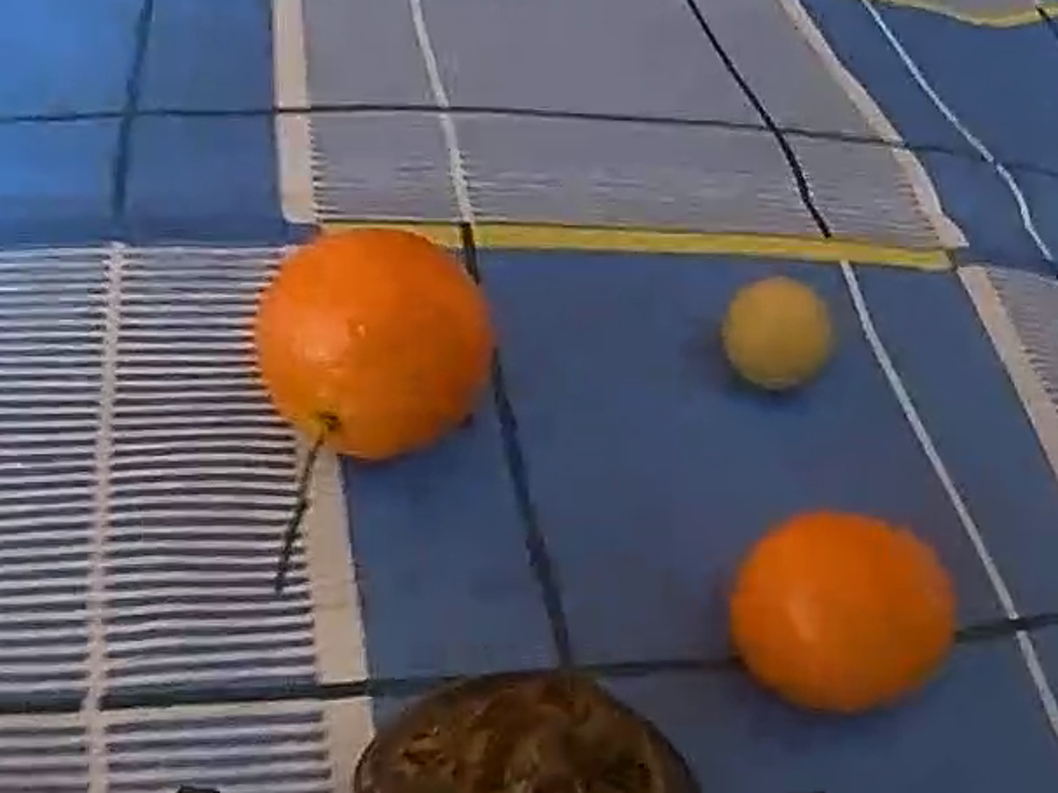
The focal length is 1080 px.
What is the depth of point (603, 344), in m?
0.225
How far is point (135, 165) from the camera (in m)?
0.231
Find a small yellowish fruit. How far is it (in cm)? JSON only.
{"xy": [772, 330], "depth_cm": 21.6}
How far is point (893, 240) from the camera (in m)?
0.265
